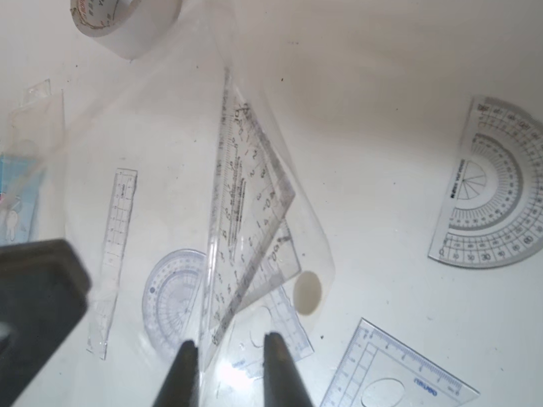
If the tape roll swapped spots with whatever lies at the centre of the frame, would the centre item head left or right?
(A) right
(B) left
(B) left
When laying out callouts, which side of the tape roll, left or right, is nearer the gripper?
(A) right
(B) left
(A) right
